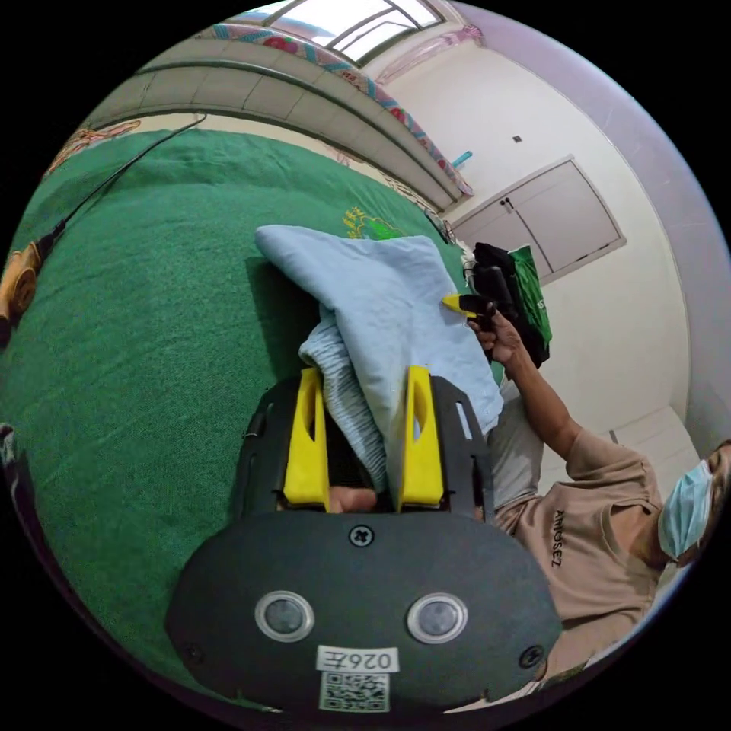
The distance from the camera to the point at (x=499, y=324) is 35 centimeters.
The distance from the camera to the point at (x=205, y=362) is 13 centimeters.
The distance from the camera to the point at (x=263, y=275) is 19 centimeters.
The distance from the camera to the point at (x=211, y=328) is 14 centimeters.
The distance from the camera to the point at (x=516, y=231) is 188 centimeters.
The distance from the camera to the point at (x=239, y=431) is 14 centimeters.
